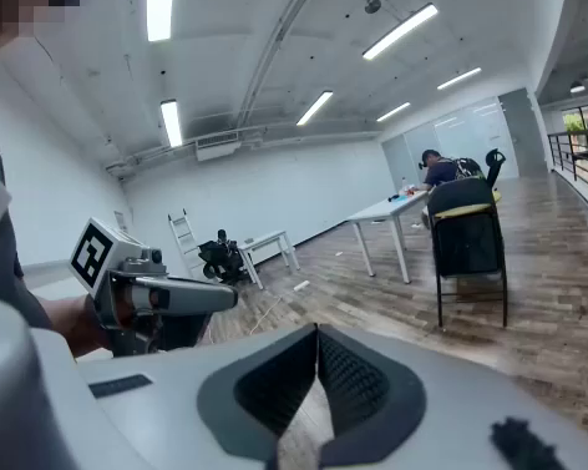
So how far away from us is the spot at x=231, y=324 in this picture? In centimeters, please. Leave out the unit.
229.0
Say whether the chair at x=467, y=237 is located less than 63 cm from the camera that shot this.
no
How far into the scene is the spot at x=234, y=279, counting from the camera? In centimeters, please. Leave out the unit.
375.7
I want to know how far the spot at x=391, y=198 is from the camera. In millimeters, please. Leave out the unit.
1935
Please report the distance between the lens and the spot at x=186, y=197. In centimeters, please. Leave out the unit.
408.8
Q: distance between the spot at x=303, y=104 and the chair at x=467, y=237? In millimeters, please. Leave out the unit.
5032
